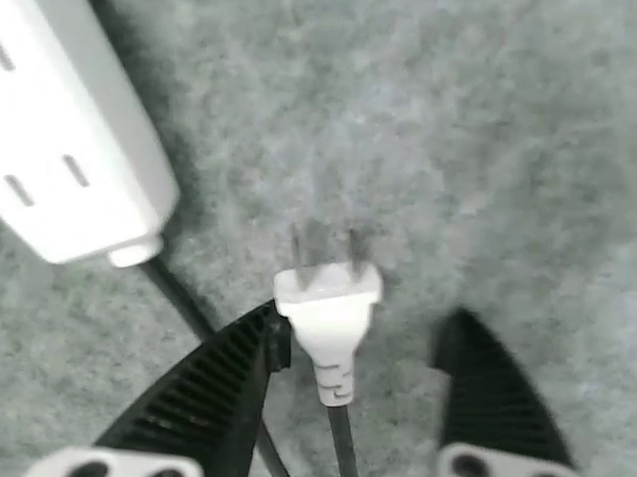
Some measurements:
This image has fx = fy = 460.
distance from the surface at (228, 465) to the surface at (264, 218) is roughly 0.055 metres
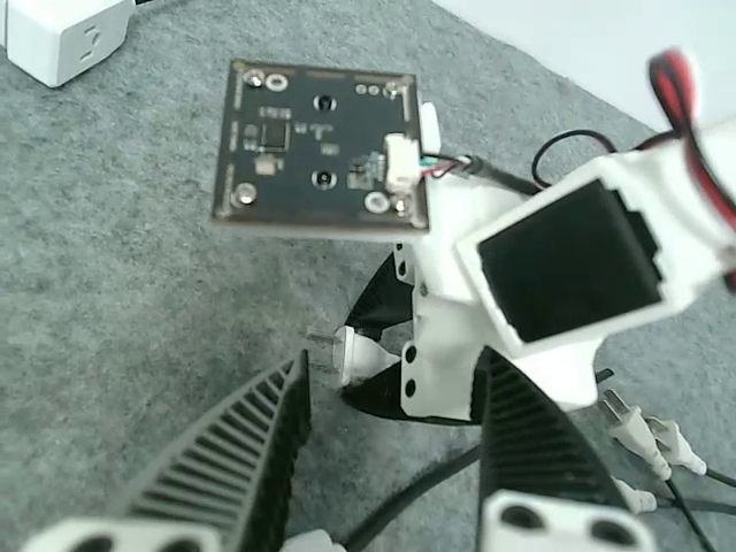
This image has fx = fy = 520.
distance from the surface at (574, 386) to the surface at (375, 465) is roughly 0.081 metres
